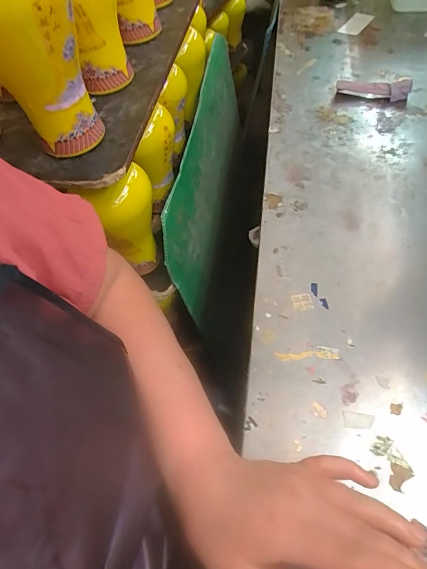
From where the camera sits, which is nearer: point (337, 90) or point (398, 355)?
point (398, 355)

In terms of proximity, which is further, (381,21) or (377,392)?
(381,21)

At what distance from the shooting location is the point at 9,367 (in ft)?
0.657

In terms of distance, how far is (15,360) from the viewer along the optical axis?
0.205m

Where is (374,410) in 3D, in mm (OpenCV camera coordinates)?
(158, 123, 364)

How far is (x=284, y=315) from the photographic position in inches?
16.95

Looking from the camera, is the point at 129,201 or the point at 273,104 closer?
the point at 129,201

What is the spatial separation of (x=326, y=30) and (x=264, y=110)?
0.799 m

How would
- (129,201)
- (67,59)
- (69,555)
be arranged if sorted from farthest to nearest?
1. (129,201)
2. (67,59)
3. (69,555)

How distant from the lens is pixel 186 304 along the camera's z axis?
1.988 feet

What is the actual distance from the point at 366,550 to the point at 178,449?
138 mm

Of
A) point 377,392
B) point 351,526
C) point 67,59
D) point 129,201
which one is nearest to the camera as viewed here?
point 351,526

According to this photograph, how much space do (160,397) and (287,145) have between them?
0.452m

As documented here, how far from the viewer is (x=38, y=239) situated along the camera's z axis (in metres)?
0.259

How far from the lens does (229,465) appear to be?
0.285 meters

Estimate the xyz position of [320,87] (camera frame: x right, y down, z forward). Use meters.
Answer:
(0.190, -0.350, 0.660)

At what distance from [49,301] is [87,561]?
151 millimetres

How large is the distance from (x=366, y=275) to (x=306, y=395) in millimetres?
169

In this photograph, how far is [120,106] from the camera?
42.8 cm

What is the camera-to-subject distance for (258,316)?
43.1cm

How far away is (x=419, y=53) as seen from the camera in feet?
2.193

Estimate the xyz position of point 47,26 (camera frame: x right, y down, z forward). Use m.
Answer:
(-0.126, -0.196, 0.282)

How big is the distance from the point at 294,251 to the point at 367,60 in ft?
1.505
